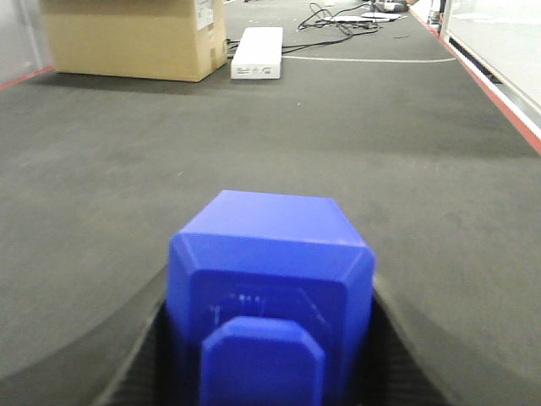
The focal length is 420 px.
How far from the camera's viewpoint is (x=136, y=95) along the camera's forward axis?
1083 mm

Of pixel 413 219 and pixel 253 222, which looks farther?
pixel 413 219

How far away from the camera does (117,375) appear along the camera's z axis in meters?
0.07

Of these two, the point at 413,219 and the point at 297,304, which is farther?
the point at 413,219

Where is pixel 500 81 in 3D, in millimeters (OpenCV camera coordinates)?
(625, -292, 1142)

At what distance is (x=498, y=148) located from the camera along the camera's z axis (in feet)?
2.54

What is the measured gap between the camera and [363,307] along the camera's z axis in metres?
0.09

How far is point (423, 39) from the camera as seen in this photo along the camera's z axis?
5.460 ft

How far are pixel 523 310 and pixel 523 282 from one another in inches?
1.89

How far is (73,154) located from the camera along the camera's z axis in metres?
0.77

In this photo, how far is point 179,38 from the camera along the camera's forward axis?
1.12 m

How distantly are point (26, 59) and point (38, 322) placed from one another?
1.16 m

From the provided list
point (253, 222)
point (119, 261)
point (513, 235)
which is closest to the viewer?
point (253, 222)

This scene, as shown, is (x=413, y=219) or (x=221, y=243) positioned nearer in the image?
(x=221, y=243)

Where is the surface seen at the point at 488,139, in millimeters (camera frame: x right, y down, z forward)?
(421, -97, 813)

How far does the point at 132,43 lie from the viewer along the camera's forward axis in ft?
3.79

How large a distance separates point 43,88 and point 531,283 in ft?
3.87

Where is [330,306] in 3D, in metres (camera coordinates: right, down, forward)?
(0.013, 0.024, 0.087)

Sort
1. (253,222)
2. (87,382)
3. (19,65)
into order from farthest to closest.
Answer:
(19,65) → (253,222) → (87,382)

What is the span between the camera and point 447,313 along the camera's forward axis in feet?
1.40

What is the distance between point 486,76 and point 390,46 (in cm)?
40.7

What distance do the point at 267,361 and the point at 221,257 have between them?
0.02 m

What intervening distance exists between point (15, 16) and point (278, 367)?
1495 mm
